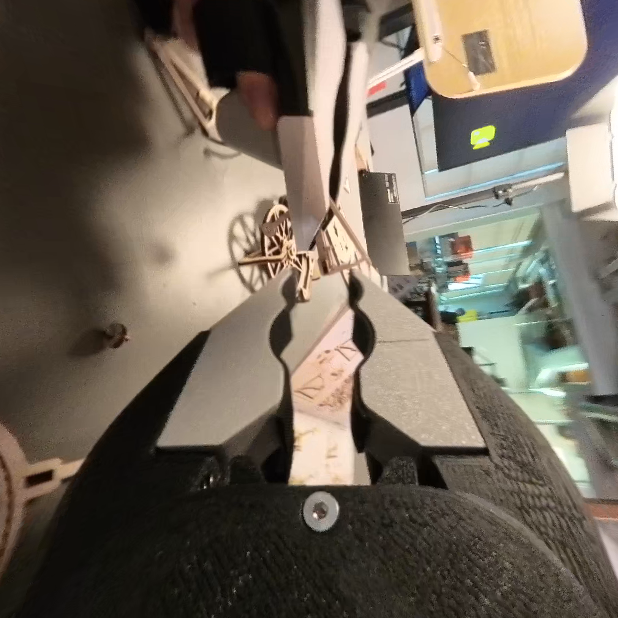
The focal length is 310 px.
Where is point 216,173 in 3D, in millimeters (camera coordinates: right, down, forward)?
(-56, -84, 189)

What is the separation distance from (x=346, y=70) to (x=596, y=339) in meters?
5.464

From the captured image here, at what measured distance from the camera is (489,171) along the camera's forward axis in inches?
176.15

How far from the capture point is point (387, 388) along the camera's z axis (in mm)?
76

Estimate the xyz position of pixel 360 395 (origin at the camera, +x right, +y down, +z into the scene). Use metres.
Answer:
(0.013, 0.021, 0.075)

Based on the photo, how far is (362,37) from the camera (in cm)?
13.8

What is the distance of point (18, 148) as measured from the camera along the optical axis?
10.0 centimetres

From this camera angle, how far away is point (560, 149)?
4.067 m

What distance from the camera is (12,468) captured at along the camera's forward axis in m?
0.087

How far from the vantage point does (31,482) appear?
0.303ft

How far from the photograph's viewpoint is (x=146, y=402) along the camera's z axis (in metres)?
0.076

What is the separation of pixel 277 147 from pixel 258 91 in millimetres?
22

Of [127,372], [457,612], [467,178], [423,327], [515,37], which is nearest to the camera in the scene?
[457,612]

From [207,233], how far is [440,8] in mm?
582

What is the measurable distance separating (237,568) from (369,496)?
2.2cm

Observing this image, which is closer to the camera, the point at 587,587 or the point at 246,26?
the point at 587,587

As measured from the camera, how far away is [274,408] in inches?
2.86

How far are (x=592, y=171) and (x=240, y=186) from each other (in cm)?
82.4

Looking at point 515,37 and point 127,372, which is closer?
point 127,372

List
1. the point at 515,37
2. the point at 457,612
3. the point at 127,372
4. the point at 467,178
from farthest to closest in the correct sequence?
the point at 467,178
the point at 515,37
the point at 127,372
the point at 457,612

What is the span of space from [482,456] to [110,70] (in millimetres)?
193

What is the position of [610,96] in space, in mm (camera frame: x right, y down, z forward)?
(544, -384, 512)

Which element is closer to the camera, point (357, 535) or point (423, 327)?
point (357, 535)
